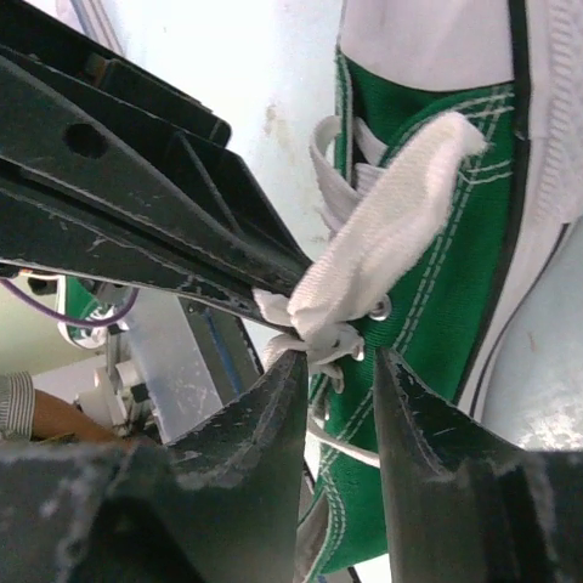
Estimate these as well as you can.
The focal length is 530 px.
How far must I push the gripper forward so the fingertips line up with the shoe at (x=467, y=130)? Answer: 10 millimeters
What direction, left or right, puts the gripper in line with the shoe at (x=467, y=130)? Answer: Right
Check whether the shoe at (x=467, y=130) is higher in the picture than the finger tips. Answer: Yes
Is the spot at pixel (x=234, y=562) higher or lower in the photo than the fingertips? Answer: Lower
